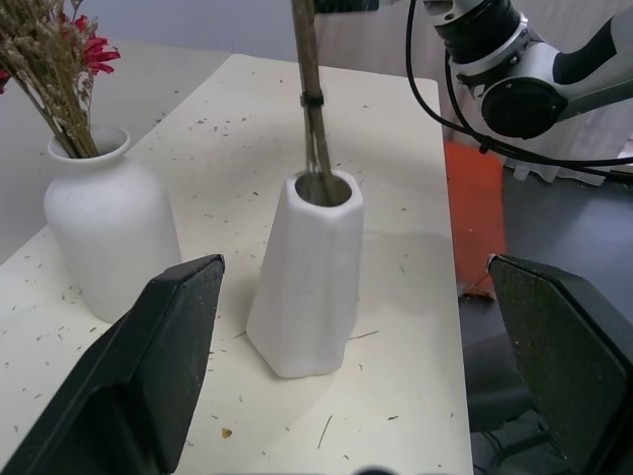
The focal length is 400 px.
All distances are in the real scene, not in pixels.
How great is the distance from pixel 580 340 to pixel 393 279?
0.931 ft

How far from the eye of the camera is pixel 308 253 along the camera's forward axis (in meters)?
0.21

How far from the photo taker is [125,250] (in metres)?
0.25

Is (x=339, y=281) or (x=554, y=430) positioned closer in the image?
(x=554, y=430)

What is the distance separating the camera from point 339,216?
0.20 meters

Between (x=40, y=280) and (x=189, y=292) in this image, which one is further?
(x=40, y=280)

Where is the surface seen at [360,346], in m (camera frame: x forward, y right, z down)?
(0.298, 0.033, 0.081)

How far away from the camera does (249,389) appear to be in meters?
0.27

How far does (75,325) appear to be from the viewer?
0.965 ft

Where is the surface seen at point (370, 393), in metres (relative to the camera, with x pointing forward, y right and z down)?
(0.272, 0.037, 0.106)

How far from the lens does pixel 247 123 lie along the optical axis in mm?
549

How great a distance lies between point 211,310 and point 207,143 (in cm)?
44.2

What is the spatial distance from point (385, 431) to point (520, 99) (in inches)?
11.17

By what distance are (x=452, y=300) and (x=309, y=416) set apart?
0.16 m

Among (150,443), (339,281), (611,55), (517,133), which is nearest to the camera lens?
(150,443)

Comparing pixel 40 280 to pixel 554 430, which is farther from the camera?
pixel 40 280

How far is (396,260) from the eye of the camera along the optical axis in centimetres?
36.9

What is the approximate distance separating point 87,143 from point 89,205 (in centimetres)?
3.7

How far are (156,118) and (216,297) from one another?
513 mm

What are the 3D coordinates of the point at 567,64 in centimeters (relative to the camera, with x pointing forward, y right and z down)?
(32.2, 20.4, -14.1)

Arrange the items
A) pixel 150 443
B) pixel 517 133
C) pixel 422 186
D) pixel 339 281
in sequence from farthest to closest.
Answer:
pixel 422 186 > pixel 517 133 > pixel 339 281 > pixel 150 443

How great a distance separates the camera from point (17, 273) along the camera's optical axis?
32.6 cm

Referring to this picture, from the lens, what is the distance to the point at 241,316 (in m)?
0.31
